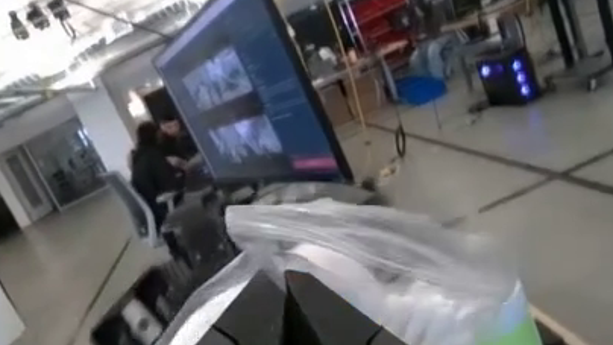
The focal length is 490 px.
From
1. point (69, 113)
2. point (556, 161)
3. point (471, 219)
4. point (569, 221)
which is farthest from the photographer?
point (69, 113)

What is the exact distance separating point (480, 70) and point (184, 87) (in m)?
4.362

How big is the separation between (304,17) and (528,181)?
3156mm

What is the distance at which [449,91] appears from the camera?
5.803 meters

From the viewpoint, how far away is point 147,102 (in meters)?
5.457

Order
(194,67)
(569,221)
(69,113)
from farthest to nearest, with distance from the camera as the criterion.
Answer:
(69,113) → (569,221) → (194,67)

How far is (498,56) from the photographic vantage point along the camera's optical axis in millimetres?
4948

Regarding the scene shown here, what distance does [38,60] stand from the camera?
16.056 ft

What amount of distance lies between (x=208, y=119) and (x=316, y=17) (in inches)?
178.30

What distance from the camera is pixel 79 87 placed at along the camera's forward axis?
518.7cm

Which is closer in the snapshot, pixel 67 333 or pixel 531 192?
pixel 531 192

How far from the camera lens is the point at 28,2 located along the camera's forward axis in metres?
4.471

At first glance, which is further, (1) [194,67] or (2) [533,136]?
(2) [533,136]

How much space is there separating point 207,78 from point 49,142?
4.661 m

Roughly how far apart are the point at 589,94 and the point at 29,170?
535.3 centimetres

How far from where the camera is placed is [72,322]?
3.609 m

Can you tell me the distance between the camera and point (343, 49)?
18.546 feet

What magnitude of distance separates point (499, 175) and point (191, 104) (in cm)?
272.9

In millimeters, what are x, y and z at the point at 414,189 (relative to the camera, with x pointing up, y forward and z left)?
(-132, 3909, -810)

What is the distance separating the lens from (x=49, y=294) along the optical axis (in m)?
4.455

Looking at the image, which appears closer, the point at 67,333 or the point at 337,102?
the point at 67,333

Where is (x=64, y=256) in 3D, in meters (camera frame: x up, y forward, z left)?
(-0.866, 4.813, 2.522)

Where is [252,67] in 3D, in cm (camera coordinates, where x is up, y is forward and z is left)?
(21.0, 100.0, 11.1)
